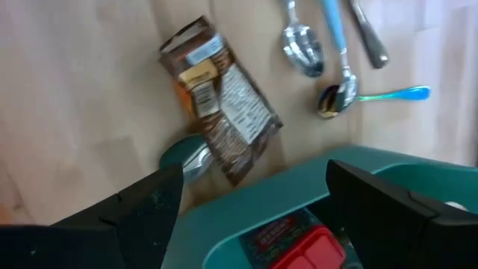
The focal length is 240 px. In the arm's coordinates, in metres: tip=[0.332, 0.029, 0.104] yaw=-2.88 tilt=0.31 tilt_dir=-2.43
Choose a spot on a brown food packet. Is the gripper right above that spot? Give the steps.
Brown food packet: at (234, 116)
Going straight down, the gripper lands at: (219, 130)
Error right in the image ≈ 0.014 m
Error up in the image ≈ 0.010 m
Image right, in the arm's axes = (cos(yaw), sin(yaw)) = (cos(-2.88), sin(-2.88)) = (-0.966, -0.259)
Image up, in the arm's axes = (-sin(yaw), cos(yaw)) = (0.259, -0.966)
Move = error right · image right + error up · image up = 0.014 · (-0.966, -0.259) + 0.010 · (0.259, -0.966) = (-0.011, -0.013) m
Target = tip + move = (0.332, 0.029) + (-0.011, -0.013) = (0.321, 0.016) m
Length of the move = √((-0.011)² + (-0.013)²) = 0.017 m
Lined up (within 0.02 m)? 0.017 < 0.02, so yes
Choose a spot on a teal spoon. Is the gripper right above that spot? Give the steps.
Teal spoon: at (415, 93)
Going straight down, the gripper lands at: (219, 130)
Error right in the image ≈ 0.241 m
Error up in the image ≈ 0.025 m
Image right, in the arm's axes = (cos(yaw), sin(yaw)) = (cos(-2.88), sin(-2.88)) = (-0.966, -0.259)
Image up, in the arm's axes = (-sin(yaw), cos(yaw)) = (0.259, -0.966)
Move = error right · image right + error up · image up = 0.241 · (-0.966, -0.259) + 0.025 · (0.259, -0.966) = (-0.226, -0.087) m
Target = tip + move = (0.332, 0.029) + (-0.226, -0.087) = (0.106, -0.058) m
Length of the move = √((-0.226)² + (-0.087)²) = 0.242 m
Lined up (within 0.02 m)? 0.242 ≥ 0.02, so no
